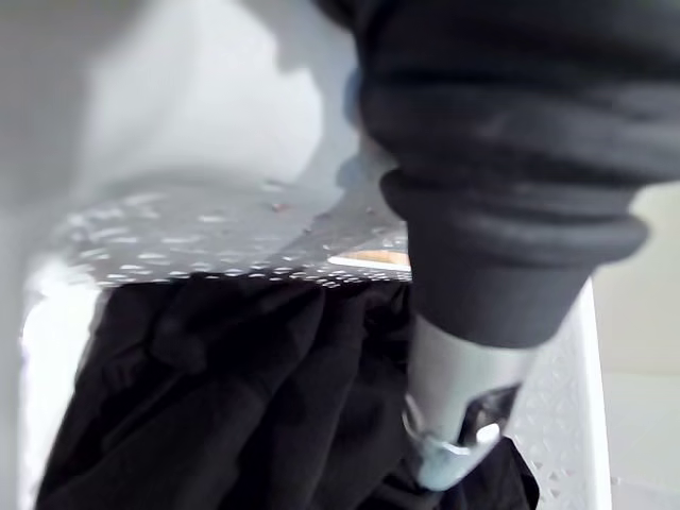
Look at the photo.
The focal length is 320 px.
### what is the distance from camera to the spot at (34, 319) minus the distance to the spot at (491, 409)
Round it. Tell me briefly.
About 2 cm further away.

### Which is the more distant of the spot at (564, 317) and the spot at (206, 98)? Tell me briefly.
The spot at (564, 317), I'd say.

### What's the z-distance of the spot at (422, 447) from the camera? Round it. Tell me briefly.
That's 10 cm.

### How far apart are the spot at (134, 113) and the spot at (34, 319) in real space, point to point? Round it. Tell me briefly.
10 cm or so.

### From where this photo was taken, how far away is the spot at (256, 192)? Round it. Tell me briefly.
That's 7 cm.

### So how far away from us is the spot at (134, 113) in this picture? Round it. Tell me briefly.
Close to 5 cm.

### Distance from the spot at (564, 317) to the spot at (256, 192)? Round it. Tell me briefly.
Roughly 8 cm.

